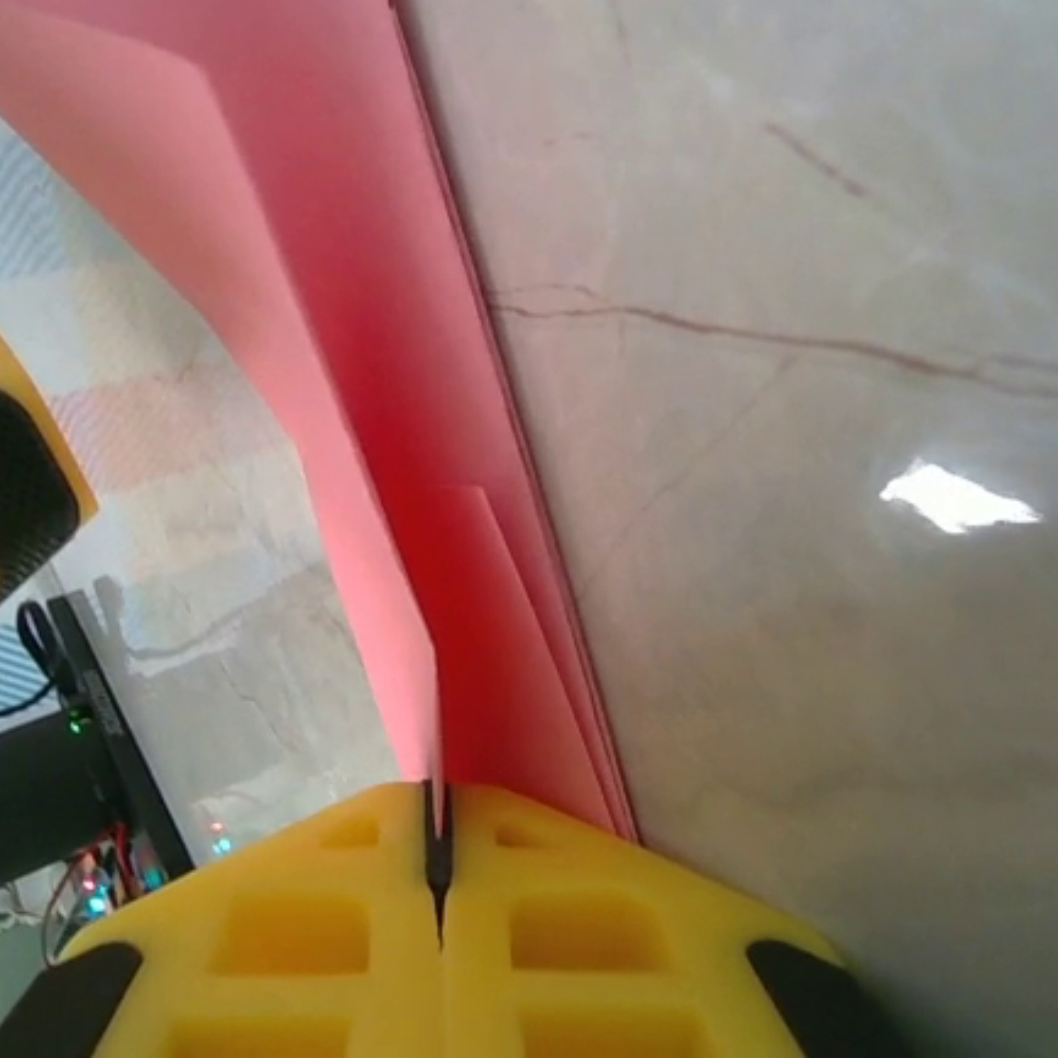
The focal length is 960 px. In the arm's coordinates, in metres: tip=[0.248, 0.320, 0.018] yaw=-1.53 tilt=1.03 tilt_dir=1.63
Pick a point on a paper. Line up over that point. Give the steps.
Paper: at (189, 42)
Going straight down, the gripper lands at: (518, 799)
Offset right in the picture ≈ -0.030 m
Offset up in the picture ≈ 0.069 m
Picture right, in the arm's axes = (cos(yaw), sin(yaw)) = (cos(-1.53), sin(-1.53)) = (0.041, -0.999)
Picture up, in the arm's axes = (-sin(yaw), cos(yaw)) = (0.999, 0.041)
Move = offset right × picture right + offset up × picture up = -0.030 × (0.041, -0.999) + 0.069 × (0.999, 0.041) = (0.068, 0.033) m
New position = tip + move = (0.248, 0.320) + (0.068, 0.033) = (0.316, 0.353) m
Distance to move = √(0.068² + 0.033²) = 0.076 m
Lined up already (within 0.02 m)? 0.076 ≥ 0.02, so no
